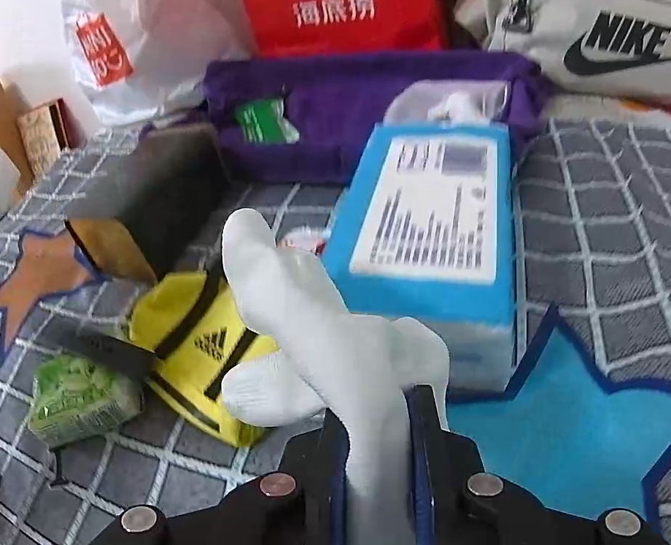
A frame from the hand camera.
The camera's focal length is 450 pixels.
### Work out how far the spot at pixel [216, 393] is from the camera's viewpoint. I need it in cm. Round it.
Approximately 21 cm.

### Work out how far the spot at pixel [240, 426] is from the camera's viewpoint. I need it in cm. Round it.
Approximately 20 cm.

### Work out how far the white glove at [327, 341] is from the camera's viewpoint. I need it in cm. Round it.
Approximately 12 cm.

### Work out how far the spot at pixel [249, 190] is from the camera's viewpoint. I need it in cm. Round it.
Approximately 37 cm.

